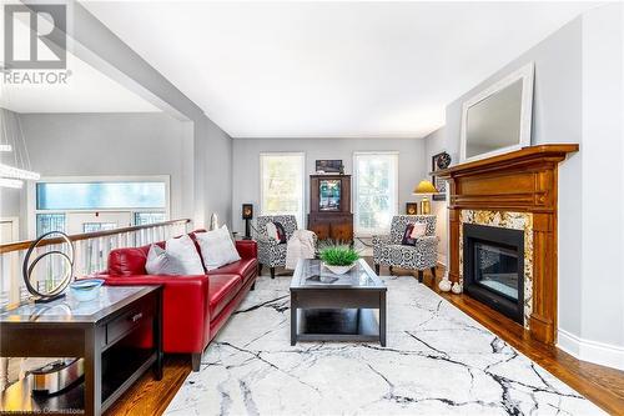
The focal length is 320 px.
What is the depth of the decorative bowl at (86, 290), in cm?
178.3
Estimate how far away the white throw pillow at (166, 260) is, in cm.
255.5
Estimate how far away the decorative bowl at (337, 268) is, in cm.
302.1
